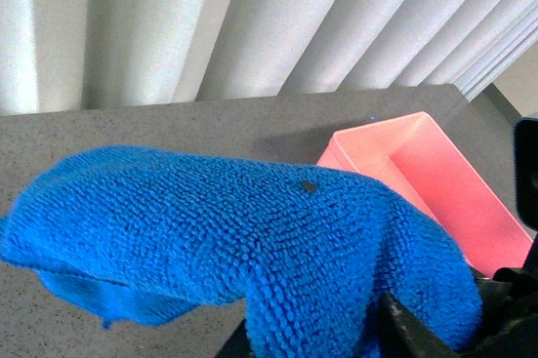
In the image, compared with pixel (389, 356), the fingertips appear higher.
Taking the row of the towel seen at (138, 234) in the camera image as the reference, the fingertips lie below it.
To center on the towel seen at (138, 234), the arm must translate left.
